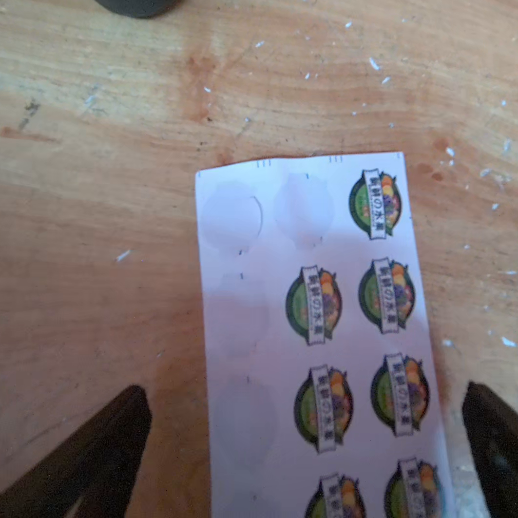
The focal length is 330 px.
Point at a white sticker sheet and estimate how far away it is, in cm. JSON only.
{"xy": [234, 329], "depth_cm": 10.6}
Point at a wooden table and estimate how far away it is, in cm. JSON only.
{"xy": [31, 136], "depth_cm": 11.4}
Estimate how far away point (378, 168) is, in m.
0.117
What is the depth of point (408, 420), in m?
0.103
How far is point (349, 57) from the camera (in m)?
0.124
